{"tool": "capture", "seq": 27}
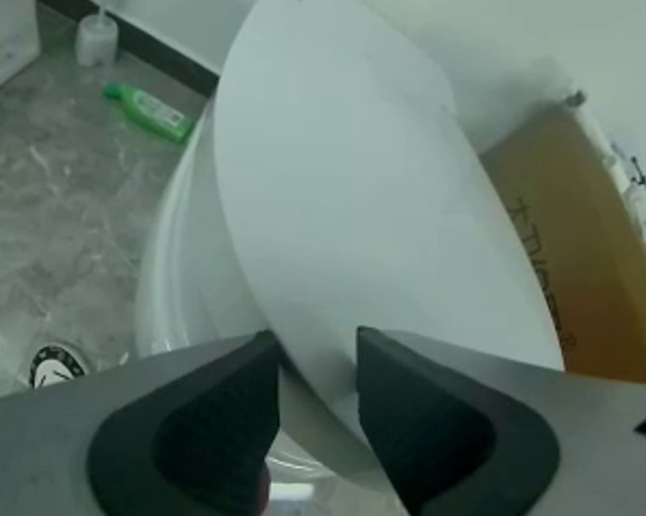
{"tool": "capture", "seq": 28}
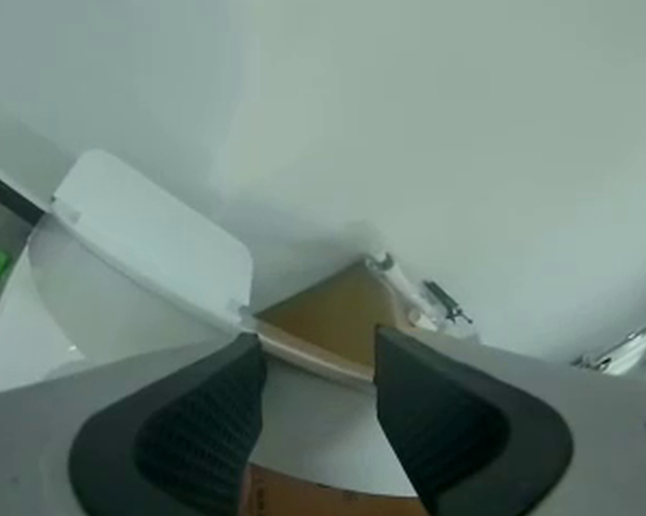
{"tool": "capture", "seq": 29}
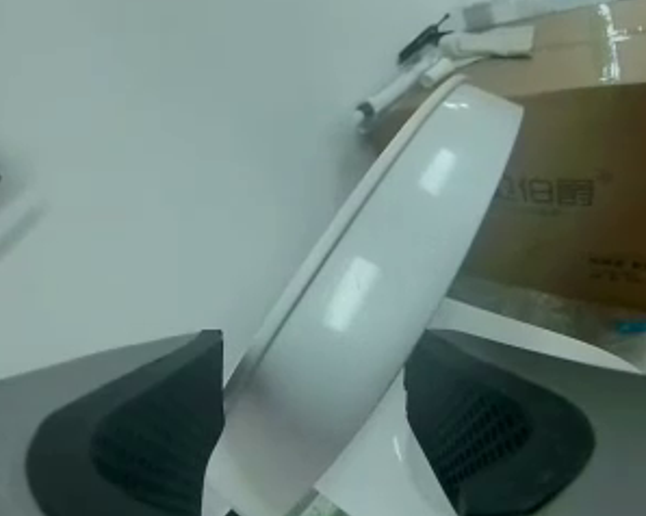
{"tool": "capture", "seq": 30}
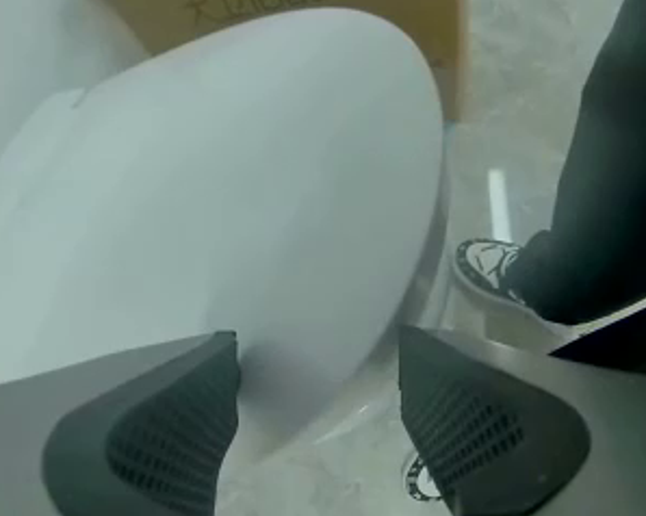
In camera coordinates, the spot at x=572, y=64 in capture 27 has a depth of 61.4 cm.
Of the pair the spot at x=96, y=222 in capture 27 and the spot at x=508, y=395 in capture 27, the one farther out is the spot at x=96, y=222 in capture 27.
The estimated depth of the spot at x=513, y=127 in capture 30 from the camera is 71.2 cm.
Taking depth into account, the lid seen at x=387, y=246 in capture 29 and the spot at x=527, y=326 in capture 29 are 47.7 cm apart.
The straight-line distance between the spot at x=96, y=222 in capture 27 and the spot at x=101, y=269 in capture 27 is 10.0 cm.
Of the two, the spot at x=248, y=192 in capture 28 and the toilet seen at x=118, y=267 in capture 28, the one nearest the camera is the toilet seen at x=118, y=267 in capture 28.
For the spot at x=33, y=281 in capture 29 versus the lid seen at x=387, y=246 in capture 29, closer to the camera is the lid seen at x=387, y=246 in capture 29.
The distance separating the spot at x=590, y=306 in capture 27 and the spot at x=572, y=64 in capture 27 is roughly 59.0 cm.
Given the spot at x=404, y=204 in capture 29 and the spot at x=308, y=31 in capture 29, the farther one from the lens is the spot at x=308, y=31 in capture 29.
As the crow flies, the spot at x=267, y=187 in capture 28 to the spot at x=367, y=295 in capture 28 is 40.8 cm.
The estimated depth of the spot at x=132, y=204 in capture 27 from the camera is 63.5 cm.
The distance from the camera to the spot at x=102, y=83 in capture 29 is 44.3 cm.
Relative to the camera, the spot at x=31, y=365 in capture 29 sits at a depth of 47.8 cm.
